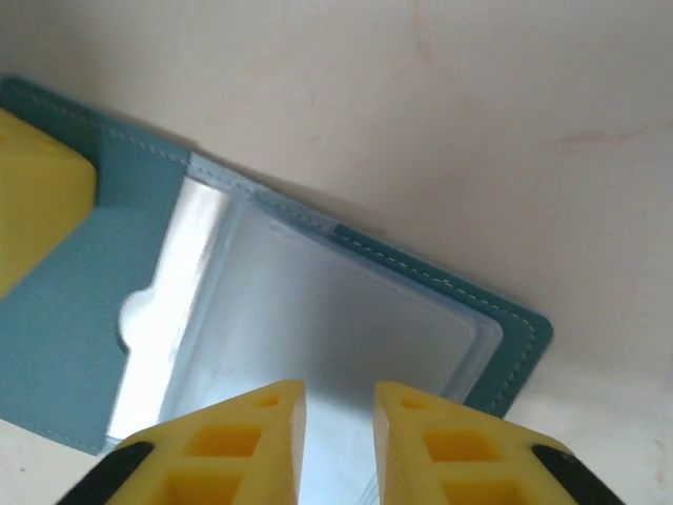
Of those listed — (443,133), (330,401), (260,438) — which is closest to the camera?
(260,438)

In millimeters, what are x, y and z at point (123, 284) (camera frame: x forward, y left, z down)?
(123, 63, 10)

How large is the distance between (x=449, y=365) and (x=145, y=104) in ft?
0.350

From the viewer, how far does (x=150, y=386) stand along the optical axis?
0.132 metres

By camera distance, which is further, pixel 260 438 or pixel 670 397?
pixel 670 397

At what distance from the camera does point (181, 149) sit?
0.110m

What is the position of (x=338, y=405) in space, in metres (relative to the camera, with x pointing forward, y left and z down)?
(0.119, -0.001, 0.044)

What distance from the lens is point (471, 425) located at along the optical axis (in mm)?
70

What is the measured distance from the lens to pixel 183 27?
0.335 ft

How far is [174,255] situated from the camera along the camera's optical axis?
4.64 inches

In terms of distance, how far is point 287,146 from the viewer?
10.5cm

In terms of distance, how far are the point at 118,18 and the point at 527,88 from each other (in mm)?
102

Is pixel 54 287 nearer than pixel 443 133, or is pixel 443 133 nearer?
pixel 443 133

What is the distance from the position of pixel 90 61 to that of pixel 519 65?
108 millimetres

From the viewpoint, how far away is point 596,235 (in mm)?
96

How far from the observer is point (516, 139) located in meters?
0.095

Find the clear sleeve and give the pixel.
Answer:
[315,305]

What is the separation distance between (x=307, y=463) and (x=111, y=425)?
0.068 metres
